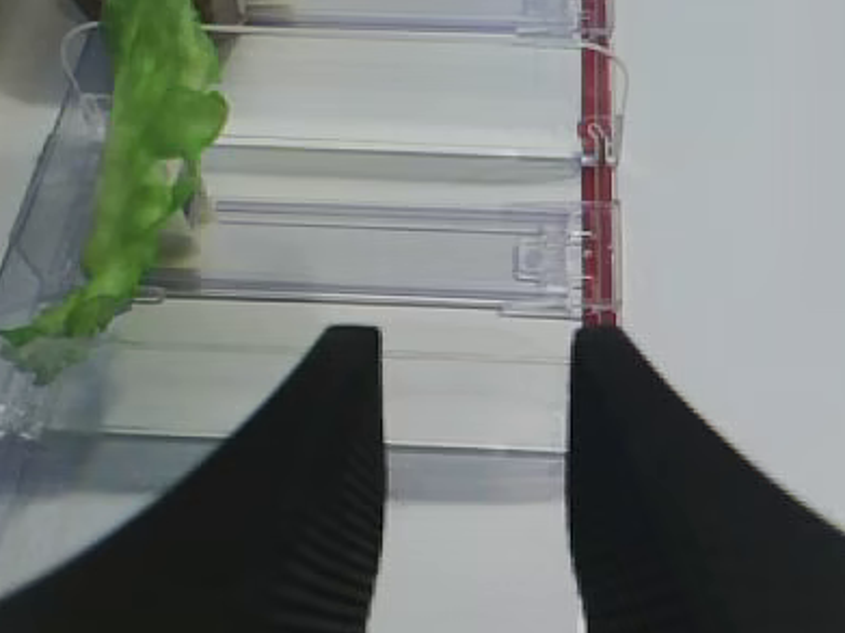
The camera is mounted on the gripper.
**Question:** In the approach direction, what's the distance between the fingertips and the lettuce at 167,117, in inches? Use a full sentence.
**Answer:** In the gripper's forward direction, the gap from the tips to the lettuce at 167,117 measures 5.2 inches.

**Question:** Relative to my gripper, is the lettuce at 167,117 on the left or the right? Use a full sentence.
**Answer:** With the gripper as reference, the lettuce at 167,117 sits to the left.

